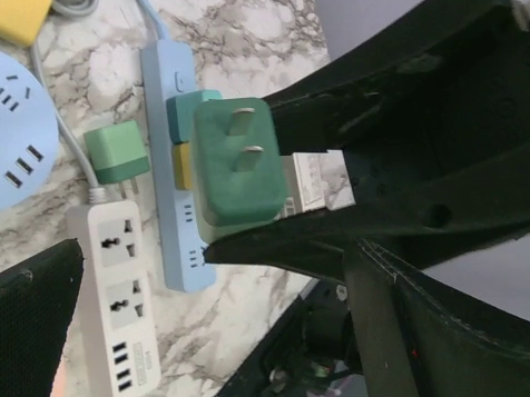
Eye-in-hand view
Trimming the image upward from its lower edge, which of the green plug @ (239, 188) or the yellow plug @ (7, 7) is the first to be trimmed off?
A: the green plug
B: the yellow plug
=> A
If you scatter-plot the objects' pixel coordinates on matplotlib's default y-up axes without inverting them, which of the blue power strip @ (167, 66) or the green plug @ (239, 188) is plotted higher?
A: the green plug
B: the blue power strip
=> A
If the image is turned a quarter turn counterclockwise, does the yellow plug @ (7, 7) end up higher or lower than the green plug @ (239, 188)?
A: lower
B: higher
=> A
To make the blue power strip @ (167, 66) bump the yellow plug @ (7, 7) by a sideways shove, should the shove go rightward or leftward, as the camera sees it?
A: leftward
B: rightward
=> A
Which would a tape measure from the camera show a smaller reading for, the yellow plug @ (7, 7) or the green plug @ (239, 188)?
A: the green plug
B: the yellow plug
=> A
